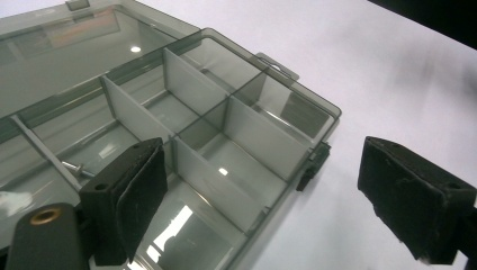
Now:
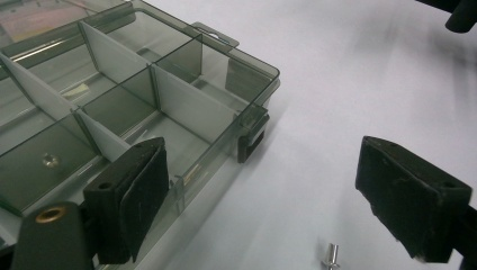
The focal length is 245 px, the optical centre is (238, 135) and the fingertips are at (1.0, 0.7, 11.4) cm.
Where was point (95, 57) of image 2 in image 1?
[167, 78]
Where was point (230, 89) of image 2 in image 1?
[285, 117]
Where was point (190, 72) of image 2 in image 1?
[252, 99]
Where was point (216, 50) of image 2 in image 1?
[280, 82]
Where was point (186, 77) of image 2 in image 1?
[249, 104]
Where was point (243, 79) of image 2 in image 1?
[301, 111]
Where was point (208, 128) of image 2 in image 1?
[271, 156]
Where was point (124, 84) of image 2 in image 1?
[208, 114]
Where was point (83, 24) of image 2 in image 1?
[167, 50]
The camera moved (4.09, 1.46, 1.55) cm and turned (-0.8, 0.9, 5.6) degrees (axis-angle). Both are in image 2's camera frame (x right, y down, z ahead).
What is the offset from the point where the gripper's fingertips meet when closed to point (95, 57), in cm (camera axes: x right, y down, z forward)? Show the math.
Match in image 1: (167, 78)
Lens distortion: small
With the camera's turn undone = (167, 78) rotated by (0.8, -0.9, -5.6) degrees = (157, 82)
Parallax in x = 157 − 95 = 62 px
Pixels from centre = 157 − 238 = -81 px
Depth = (focal length × move right − pixels from centre × move ahead) / parallax = (245 × 4.09 − (-81) × 1.55) / 62 = (1002.05 − (-125.55)) / 62 = 1127.6 / 62 = 18.2 cm
Right of the camera ≈ -10.8 cm
Down from the camera ≈ -5.8 cm
Offset = (right, down, depth) − fingertips = (-10.8, -5.8, 18.2) − (1.0, 0.7, 11.4) = (-11.8, -6.5, 6.8) cm
Would closing now pinch that exact spot? no
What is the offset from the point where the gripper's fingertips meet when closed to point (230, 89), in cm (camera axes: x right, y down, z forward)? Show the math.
Match in image 1: (285, 117)
Lens distortion: small
With the camera's turn undone = (285, 117) rotated by (0.8, -0.9, -5.6) degrees = (279, 109)
Parallax in x = 279 − 230 = 49 px
Pixels from centre = 279 − 238 = 41 px
Depth = (focal length × move right − pixels from centre × move ahead) / parallax = (245 × 4.09 − 41 × 1.55) / 49 = (1002.05 − 63.55) / 49 = 938.5 / 49 = 19.2 cm
Right of the camera = (x − centre x) × depth / focal length = (230 − 238) × 19.2 / 245 = -0.6 cm
Down from the camera = (y − centre y) × depth / focal length = (89 − 135) × 19.2 / 245 = -3.6 cm
Offset = (right, down, depth) − fingertips = (-0.6, -3.6, 19.2) − (1.0, 0.7, 11.4) = (-1.6, -4.3, 7.8) cm
Would closing now pinch that exact spot? no
